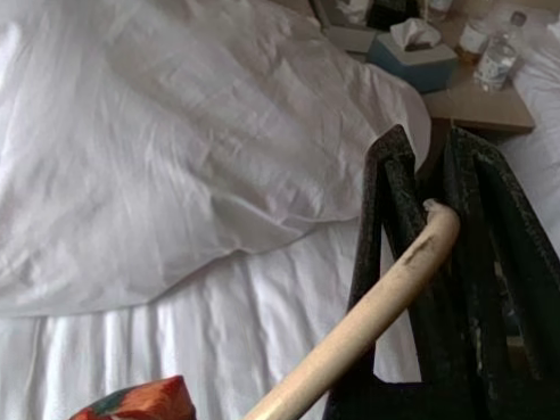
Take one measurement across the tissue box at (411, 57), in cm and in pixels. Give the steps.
Real size ≈ 18.8 cm
Edge pixels: (374, 39), (451, 77)
Size in the image = √((451 - 374)² + (77 - 39)²) = 86 px
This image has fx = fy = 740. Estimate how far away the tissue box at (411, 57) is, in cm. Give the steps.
Distance from the camera = focal length × real size / size in the image = 740 × 18.8 / 86 = 161.8 cm
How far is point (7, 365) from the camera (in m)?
0.792
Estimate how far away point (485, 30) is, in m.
1.713
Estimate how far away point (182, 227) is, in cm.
85.7
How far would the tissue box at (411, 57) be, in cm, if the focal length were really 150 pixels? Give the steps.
Distance from the camera = focal length × real size / size in the image = 150 × 18.8 / 86 = 32.8 cm
